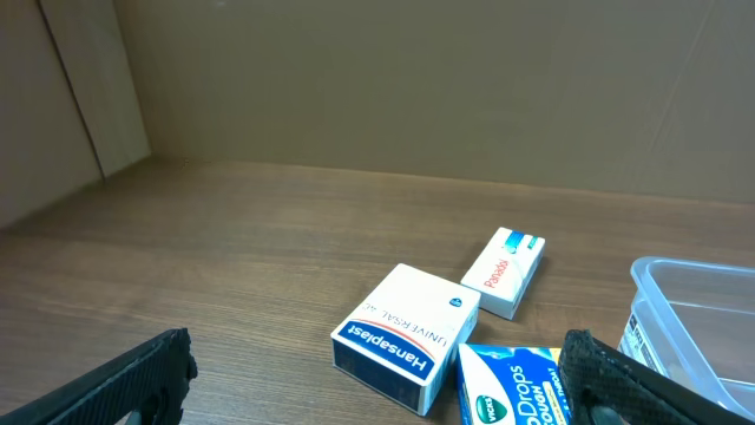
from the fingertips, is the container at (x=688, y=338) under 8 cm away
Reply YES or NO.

NO

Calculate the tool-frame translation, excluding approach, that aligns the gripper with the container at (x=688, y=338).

right: 15.7 cm, down: 6.8 cm

